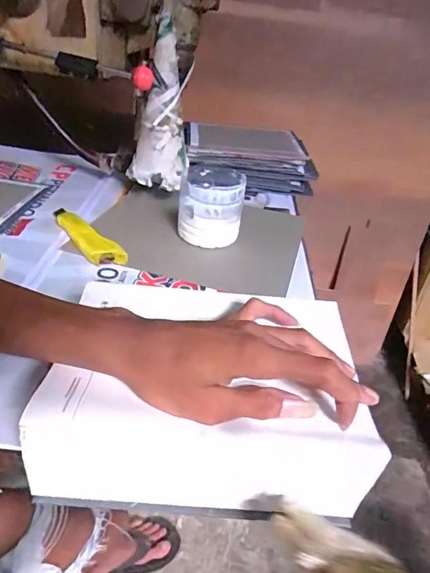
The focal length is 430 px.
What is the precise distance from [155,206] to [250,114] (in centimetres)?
101.3

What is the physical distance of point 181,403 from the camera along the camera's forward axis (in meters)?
0.264

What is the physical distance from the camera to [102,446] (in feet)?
0.891

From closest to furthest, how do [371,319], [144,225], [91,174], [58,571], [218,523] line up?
[58,571] < [144,225] < [91,174] < [218,523] < [371,319]

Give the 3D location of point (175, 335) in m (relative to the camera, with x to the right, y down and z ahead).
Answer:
(-0.025, 0.031, 0.275)

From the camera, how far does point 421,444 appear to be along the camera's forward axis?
1344mm

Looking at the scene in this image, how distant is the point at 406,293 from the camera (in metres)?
1.598

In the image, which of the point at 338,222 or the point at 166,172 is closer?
the point at 166,172

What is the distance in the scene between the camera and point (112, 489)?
0.286 m

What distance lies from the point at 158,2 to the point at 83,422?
0.524 meters

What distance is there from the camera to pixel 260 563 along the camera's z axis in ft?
3.405

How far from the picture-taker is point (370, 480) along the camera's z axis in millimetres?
274

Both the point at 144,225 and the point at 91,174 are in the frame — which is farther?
the point at 91,174

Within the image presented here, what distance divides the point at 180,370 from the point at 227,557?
0.977 meters

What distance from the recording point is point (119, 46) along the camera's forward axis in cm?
57.0

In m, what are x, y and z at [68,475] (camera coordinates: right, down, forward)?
(-0.094, 0.122, 0.278)

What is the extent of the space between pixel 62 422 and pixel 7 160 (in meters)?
0.670

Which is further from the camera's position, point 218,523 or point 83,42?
point 218,523

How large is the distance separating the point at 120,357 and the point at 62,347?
0.146 feet

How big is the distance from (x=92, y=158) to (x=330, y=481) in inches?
23.92

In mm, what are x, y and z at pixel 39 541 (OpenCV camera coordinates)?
(-202, 293, 495)

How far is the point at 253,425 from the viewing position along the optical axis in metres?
0.269

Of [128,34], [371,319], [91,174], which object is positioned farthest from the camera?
[371,319]
